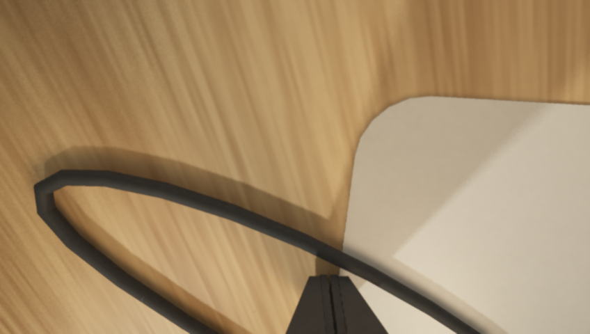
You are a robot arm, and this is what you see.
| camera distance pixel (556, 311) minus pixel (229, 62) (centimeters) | 3.2 |
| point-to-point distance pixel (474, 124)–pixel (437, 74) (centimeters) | 1.8 |
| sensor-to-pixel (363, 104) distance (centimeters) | 9.4 |
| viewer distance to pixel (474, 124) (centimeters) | 9.5 |
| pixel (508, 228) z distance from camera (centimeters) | 10.8 |
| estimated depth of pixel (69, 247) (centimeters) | 10.5 |
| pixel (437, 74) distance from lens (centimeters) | 9.0 |
